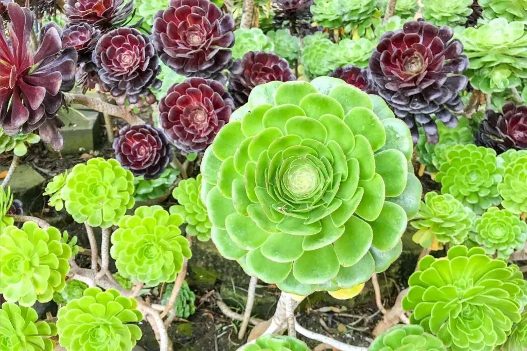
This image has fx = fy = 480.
1. The pale branch at (104, 107) is how far from the camera?
around 872 millimeters
2. Quick check: the dark purple succulent rosette at (421, 75) wider than 80 millimeters? True or false?
true
3. What gripper opening do I need for the pale branch at (104, 107)?
around 20 millimeters
